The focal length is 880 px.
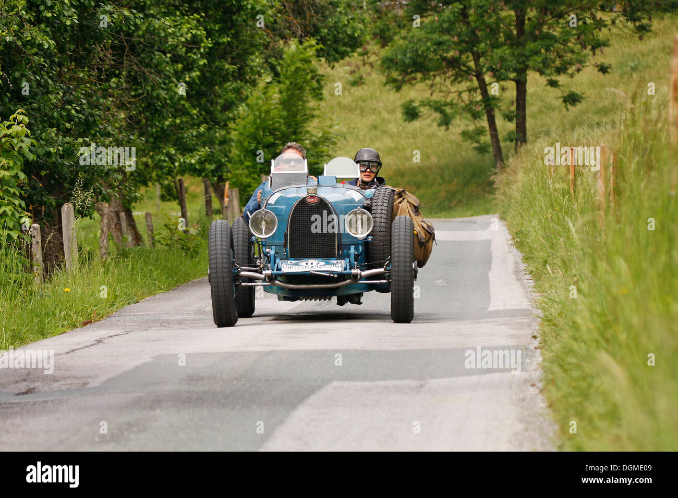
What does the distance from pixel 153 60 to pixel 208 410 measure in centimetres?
1286

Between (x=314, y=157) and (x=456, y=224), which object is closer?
(x=314, y=157)

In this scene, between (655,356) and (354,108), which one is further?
(354,108)

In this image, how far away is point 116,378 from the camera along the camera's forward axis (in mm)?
6484

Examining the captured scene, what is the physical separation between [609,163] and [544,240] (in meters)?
5.07

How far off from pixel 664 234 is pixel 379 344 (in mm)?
3179

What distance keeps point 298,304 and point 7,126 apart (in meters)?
4.66

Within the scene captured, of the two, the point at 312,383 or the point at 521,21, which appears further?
the point at 521,21

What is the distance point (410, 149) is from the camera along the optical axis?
52.3 metres

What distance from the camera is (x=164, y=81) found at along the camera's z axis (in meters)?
17.5

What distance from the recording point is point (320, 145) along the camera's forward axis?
2269 centimetres

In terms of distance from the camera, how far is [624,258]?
17.3 ft

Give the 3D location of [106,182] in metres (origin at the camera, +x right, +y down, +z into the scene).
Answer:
(-4.37, -1.25, 16.52)

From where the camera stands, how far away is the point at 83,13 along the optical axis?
1461 cm

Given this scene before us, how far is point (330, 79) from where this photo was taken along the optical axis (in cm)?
6284

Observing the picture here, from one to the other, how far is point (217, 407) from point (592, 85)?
169 feet

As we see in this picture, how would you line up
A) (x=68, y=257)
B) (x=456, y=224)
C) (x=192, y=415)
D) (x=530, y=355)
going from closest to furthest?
(x=192, y=415) → (x=530, y=355) → (x=68, y=257) → (x=456, y=224)

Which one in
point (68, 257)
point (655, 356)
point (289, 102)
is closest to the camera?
point (655, 356)

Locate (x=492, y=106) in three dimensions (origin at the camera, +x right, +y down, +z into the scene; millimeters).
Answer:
(7505, -7019, 43031)

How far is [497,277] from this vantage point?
14125 millimetres

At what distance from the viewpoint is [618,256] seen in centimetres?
523

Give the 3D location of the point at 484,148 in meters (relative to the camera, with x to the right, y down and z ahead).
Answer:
(7.56, -5.22, 45.66)

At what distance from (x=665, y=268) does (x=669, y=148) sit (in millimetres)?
1257
